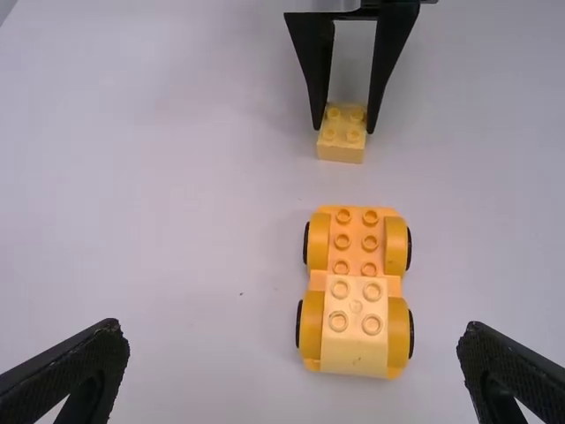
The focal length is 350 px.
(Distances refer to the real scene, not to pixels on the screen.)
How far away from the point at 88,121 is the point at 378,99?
0.243m

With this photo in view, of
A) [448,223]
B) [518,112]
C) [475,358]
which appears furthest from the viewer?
[518,112]

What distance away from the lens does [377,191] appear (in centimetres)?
23.5

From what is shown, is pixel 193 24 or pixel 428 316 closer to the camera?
pixel 428 316

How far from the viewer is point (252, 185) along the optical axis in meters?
0.249

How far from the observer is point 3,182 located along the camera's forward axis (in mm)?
280

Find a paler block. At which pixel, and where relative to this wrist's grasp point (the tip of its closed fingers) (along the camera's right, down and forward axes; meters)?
(355,322), offset (0.031, 0.018, 0.072)

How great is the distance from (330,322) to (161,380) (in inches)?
4.48

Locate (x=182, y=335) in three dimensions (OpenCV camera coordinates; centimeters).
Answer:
(-6.7, 7.4, 21.3)

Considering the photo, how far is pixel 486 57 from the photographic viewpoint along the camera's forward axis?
0.269 meters

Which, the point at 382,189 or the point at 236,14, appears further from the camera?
the point at 236,14

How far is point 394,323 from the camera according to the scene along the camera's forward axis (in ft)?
0.556

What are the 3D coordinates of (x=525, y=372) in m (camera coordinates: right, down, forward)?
(0.048, 0.032, 0.069)

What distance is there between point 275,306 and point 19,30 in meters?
0.398

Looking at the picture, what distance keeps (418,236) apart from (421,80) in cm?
13.0

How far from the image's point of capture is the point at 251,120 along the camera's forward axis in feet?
0.894

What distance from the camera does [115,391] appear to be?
0.294 feet

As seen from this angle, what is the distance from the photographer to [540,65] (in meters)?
0.260
